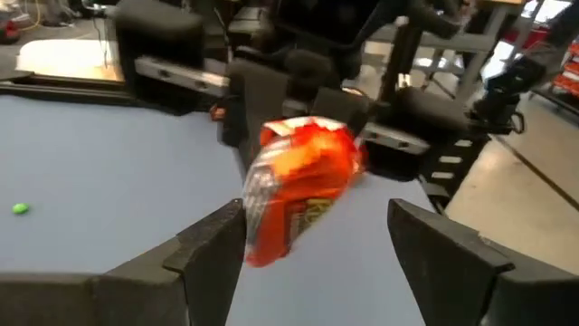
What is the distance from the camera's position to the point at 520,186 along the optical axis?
193.0 centimetres

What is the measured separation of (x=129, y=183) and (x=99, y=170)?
53 millimetres

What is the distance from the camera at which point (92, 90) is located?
0.541 m

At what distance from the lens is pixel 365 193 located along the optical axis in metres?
0.409

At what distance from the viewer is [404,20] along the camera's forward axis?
47.9 cm

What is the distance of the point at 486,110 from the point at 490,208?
1393 mm

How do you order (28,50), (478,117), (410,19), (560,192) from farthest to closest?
(560,192) → (28,50) → (478,117) → (410,19)

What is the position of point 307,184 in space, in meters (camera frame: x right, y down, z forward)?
(0.005, 0.006, 0.090)

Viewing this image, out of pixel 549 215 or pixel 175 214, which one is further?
pixel 549 215

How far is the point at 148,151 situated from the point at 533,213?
2.108 m

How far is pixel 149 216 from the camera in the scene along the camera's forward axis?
0.336 metres

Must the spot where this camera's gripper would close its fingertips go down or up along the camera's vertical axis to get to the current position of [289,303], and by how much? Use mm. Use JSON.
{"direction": "down", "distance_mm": 109}

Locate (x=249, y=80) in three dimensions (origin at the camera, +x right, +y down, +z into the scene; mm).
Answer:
(-20, -40, 135)

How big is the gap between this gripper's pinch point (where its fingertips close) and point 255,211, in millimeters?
26

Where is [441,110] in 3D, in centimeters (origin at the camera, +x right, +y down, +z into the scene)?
(7.8, -2.9, 15.3)

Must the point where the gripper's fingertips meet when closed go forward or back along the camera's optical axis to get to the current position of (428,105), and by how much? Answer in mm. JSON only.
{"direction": "forward", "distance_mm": 44}

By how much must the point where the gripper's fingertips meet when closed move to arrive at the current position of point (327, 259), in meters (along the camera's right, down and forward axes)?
(0.028, 0.082, 0.206)

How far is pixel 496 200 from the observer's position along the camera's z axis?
1.778 meters

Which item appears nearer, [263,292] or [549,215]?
[263,292]

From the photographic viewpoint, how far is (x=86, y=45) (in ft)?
4.438

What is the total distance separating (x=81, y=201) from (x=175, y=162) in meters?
0.121

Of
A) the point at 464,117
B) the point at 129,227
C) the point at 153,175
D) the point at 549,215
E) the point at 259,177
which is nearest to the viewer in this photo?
the point at 259,177

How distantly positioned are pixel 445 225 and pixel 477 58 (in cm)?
302.9

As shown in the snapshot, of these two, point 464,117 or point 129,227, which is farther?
point 129,227

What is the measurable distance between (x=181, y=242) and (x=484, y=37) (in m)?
2.970

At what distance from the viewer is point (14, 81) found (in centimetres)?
53.5

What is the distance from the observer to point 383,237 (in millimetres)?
347
